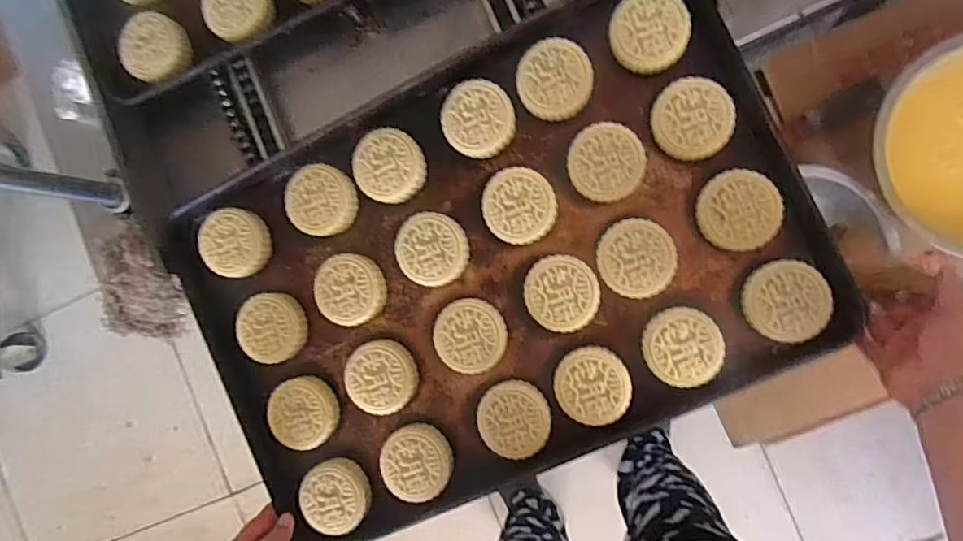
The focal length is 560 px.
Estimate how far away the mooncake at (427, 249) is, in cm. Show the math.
Opposite edges: (432, 211), (432, 287)
Physical size ~ 7.7 cm
Size in pixels = 287 - 211 = 76 px
Distance from the camera = focal length * physical size / size in pixels = 560 * 7.7 / 76 = 56.7 cm
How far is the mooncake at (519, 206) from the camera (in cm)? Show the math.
Opposite edges: (520, 167), (520, 246)
Physical size ~ 7.8 cm
Size in pixels = 246 - 167 = 79 px
Distance from the camera = focal length * physical size / size in pixels = 560 * 7.8 / 79 = 55.3 cm
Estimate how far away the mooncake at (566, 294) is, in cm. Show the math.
Opposite edges: (522, 294), (601, 294)
Physical size ~ 7.6 cm
Size in pixels = 601 - 522 = 79 px
Distance from the camera = focal length * physical size / size in pixels = 560 * 7.6 / 79 = 53.9 cm
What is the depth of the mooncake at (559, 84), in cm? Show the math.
Opposite edges: (554, 37), (554, 122)
Physical size ~ 8.2 cm
Size in pixels = 122 - 37 = 85 px
Distance from the camera = focal length * physical size / size in pixels = 560 * 8.2 / 85 = 54.0 cm
